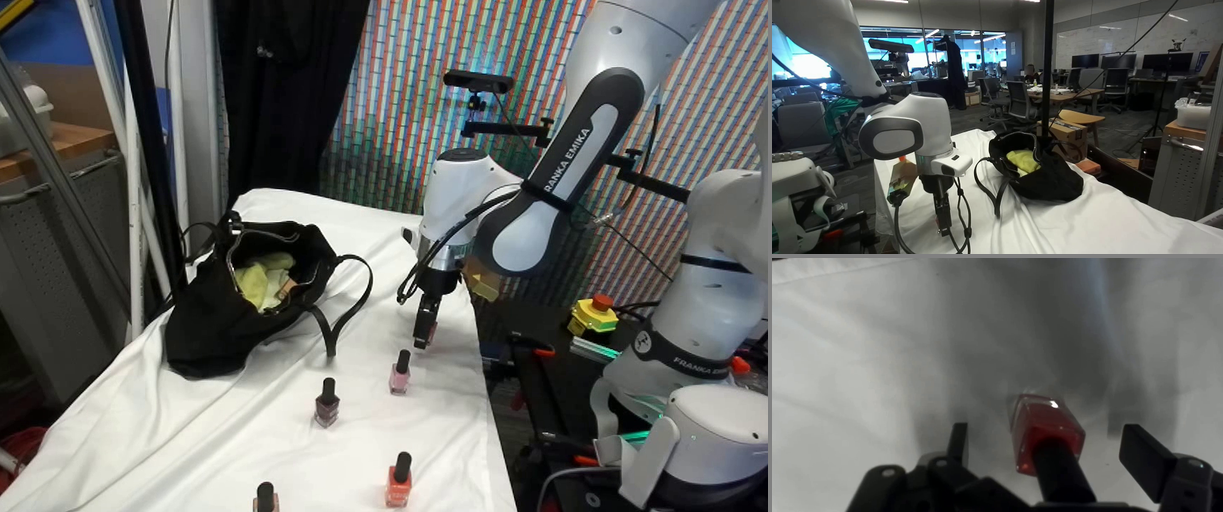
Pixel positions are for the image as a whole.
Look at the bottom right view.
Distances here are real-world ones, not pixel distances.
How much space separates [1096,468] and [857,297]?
16.5 centimetres

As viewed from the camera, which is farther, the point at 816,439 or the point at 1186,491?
the point at 816,439

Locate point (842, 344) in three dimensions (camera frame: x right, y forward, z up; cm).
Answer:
(-8.3, 16.2, 2.2)

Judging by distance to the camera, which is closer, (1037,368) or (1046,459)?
(1046,459)

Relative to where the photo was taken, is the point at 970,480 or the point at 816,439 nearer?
the point at 970,480

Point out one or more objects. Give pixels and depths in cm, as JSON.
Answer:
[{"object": "red nail polish", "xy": [1045, 428], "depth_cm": 13.5}]

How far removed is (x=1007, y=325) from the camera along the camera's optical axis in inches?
6.36

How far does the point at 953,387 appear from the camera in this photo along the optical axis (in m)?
0.170

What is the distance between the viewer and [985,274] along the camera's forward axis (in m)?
0.155

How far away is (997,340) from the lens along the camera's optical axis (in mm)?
164

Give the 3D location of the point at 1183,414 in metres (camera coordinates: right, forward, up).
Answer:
(0.106, 0.177, -0.017)

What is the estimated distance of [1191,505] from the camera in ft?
0.289

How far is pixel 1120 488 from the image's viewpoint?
7.47 inches

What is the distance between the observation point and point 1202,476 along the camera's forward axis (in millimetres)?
111

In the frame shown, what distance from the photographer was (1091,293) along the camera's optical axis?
0.520 ft

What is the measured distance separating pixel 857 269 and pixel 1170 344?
0.167 meters

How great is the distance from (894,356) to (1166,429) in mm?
160

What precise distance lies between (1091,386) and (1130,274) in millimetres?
59
